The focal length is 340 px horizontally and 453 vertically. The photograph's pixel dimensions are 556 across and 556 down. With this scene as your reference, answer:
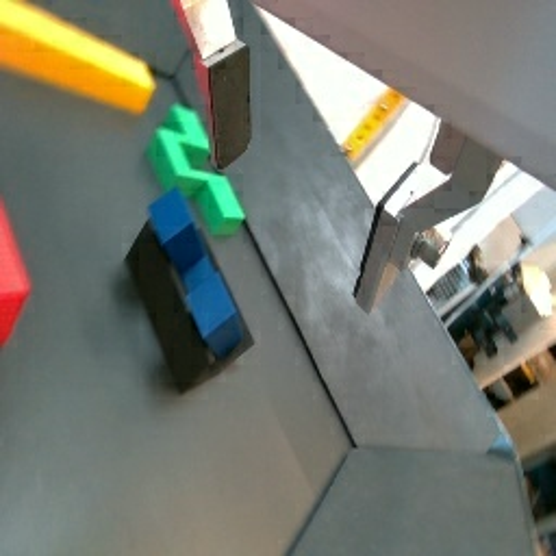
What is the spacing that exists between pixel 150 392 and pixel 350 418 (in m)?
0.298

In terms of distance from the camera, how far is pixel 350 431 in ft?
1.576

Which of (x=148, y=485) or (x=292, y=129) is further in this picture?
(x=292, y=129)

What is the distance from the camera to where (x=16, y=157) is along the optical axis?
0.304 metres

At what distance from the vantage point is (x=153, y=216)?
28.6cm

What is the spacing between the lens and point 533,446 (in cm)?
204.9

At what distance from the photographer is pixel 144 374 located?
29.8 cm

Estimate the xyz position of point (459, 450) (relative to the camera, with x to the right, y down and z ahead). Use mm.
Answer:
(271, 184, 487)

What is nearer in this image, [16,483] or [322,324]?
[16,483]

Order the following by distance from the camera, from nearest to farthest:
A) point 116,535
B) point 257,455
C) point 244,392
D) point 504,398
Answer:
1. point 116,535
2. point 257,455
3. point 244,392
4. point 504,398

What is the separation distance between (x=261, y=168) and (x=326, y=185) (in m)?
0.111

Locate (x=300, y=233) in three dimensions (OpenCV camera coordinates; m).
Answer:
(0.047, -0.056, 0.545)

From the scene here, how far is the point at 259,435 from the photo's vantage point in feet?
1.192

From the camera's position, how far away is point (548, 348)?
4.087 meters

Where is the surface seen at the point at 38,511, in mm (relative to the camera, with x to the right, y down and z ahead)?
(-141, 105, 204)

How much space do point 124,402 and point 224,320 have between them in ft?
0.315

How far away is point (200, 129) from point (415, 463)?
473 millimetres

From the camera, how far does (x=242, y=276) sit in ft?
1.565

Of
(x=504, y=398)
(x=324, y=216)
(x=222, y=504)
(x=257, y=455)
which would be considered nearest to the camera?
(x=222, y=504)

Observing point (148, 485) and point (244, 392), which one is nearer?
point (148, 485)

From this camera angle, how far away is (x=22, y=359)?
23.5 cm

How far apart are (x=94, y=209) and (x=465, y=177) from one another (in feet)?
1.130

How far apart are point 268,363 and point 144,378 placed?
171 mm
